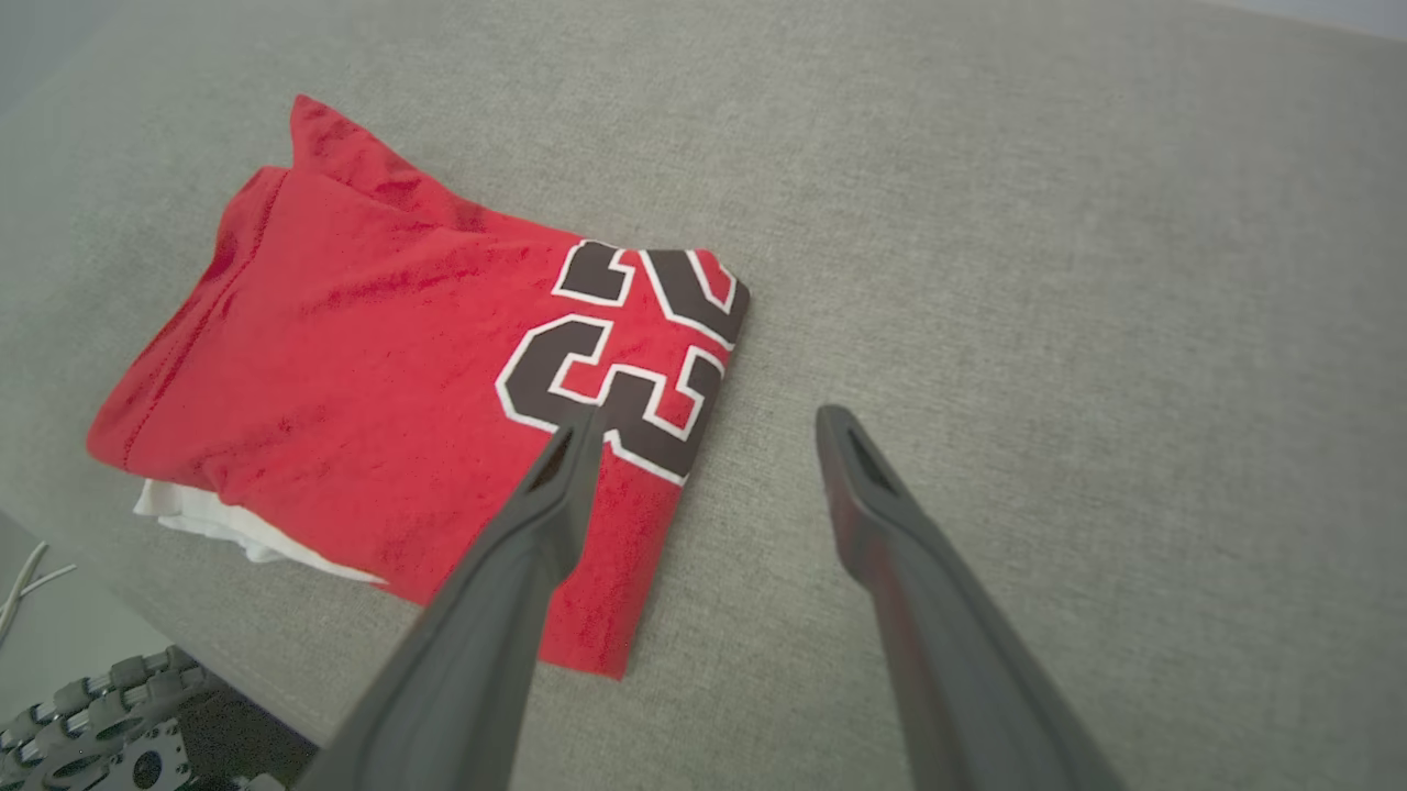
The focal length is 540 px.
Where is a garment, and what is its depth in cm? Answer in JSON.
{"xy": [363, 372], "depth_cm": 18.3}
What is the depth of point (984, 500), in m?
0.178
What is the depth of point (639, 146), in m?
0.257
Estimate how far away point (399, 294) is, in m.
0.197
